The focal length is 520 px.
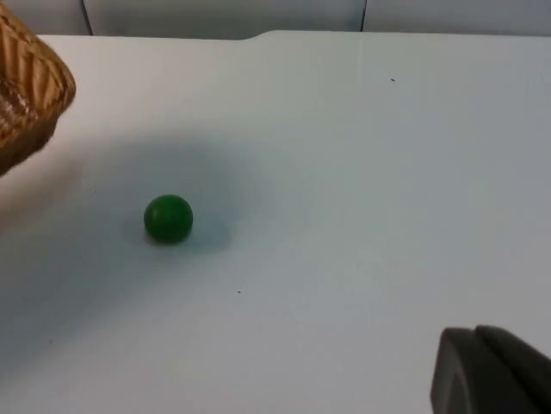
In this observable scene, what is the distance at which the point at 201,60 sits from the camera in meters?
0.709

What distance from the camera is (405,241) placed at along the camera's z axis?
500 millimetres

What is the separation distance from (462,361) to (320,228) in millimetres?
409

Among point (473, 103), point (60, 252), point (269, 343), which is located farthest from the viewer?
point (473, 103)

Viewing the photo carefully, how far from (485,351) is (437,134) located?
0.539 metres

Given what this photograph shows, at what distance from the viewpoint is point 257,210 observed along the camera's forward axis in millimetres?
527

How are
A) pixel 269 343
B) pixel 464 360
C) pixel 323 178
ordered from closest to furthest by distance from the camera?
pixel 464 360 → pixel 269 343 → pixel 323 178

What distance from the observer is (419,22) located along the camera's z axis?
787 millimetres

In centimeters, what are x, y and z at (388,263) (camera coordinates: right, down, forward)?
(10.5, 3.8, 48.3)

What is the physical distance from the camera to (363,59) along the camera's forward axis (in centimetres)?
71.4

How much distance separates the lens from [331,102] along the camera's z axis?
0.649 meters

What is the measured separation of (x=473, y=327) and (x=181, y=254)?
26.4 cm

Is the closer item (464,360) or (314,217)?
(464,360)

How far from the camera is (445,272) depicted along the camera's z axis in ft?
1.562

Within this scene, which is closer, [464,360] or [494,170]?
[464,360]

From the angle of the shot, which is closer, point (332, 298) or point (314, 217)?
point (332, 298)

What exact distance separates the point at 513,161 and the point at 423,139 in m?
0.098

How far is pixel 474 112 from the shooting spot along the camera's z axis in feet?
2.082

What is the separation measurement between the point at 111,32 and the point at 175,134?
311mm

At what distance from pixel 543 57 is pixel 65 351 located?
2.261ft

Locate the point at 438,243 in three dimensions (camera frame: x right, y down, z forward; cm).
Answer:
(15.5, 2.0, 49.8)

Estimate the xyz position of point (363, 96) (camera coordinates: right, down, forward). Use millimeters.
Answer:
(111, -157, 657)

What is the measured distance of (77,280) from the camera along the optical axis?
468 mm
